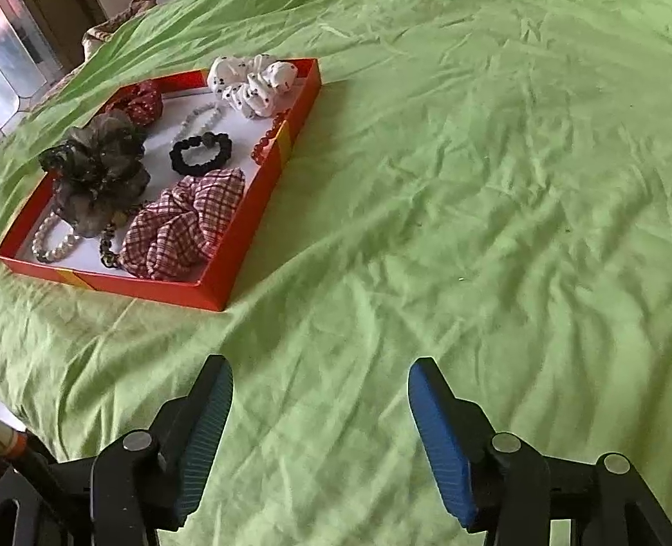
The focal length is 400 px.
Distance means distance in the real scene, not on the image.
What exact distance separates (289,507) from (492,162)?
249 millimetres

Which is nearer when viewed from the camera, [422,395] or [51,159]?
[422,395]

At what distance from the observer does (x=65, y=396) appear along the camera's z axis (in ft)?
0.66

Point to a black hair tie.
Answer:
[199,152]

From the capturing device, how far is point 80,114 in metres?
0.44

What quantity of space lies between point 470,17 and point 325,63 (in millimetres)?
197

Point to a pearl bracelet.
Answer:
(53, 240)

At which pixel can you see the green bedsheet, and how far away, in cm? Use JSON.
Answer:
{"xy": [454, 204], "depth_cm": 24.4}

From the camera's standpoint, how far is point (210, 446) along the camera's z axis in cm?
8.9

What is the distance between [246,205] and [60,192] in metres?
0.16

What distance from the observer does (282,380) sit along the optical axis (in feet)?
0.64

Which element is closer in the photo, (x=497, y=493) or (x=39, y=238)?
(x=497, y=493)

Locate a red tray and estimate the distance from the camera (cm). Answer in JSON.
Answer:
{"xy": [236, 240], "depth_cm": 23.5}

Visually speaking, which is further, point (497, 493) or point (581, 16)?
point (581, 16)

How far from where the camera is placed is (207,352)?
20.0cm

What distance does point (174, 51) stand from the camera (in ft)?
1.63

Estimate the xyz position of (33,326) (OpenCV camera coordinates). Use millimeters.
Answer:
(-230, 43, 236)

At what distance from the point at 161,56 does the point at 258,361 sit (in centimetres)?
53.8

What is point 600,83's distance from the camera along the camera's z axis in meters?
0.29

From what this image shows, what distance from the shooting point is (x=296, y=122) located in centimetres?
30.4

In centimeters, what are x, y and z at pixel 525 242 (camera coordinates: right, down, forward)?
(11.3, -1.8, 21.5)
